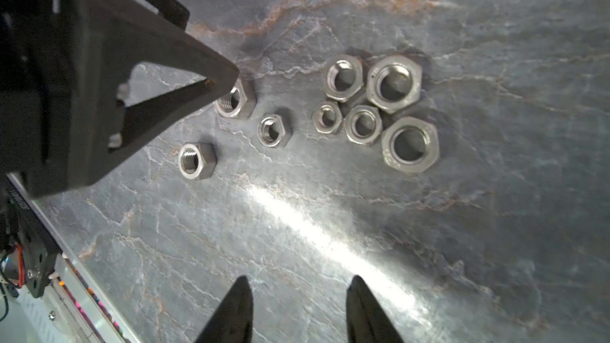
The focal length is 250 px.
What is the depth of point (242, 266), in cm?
16.9
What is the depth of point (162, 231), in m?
0.202
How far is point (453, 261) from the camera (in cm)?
11.8
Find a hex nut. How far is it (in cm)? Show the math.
Location: (197, 159)
Edges: (178, 161), (216, 161)
Size in the image = 216 - 178 = 38 px
Actual size ≈ 2.7 cm
Depth = focal length · actual size / size in the image = 250 · 2.7 / 38 = 17.8 cm
